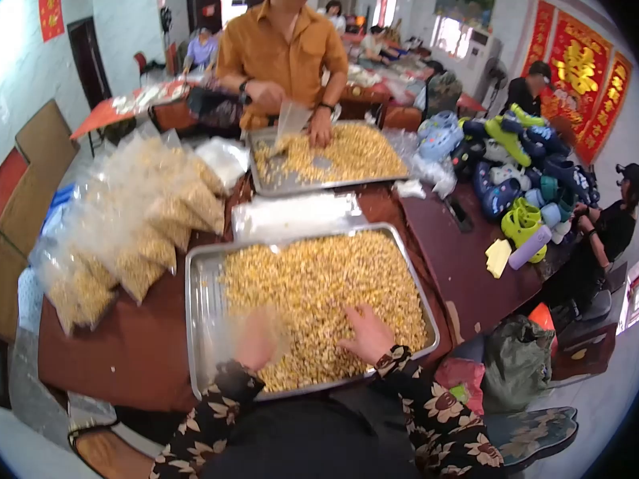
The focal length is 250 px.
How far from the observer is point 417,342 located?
1.816 feet

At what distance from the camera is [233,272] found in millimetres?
596

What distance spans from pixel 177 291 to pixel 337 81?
99.2 centimetres

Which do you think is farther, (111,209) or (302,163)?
(302,163)

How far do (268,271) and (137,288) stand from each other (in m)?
0.368

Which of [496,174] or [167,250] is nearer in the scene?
[167,250]

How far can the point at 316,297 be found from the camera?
52.0cm

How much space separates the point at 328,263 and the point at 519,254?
0.819m

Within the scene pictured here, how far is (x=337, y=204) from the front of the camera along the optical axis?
773mm

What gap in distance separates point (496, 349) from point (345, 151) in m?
1.216

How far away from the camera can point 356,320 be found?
0.441 meters

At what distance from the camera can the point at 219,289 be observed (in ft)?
1.928

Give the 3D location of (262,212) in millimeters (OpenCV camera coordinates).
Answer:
(-165, -79, 696)

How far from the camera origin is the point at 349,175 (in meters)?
0.855

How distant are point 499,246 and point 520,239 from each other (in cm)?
12.2

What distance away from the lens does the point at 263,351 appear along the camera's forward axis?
36.3cm

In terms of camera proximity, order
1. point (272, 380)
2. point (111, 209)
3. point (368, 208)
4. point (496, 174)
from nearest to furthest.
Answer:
1. point (272, 380)
2. point (111, 209)
3. point (368, 208)
4. point (496, 174)

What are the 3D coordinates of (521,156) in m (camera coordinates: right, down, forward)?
(0.999, -0.384, 0.848)

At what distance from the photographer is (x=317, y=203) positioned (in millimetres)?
753

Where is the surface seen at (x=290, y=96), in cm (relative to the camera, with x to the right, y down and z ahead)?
(-10.0, -53.8, 80.7)

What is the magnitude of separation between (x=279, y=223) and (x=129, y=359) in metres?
0.582

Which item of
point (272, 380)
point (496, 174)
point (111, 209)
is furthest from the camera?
point (496, 174)
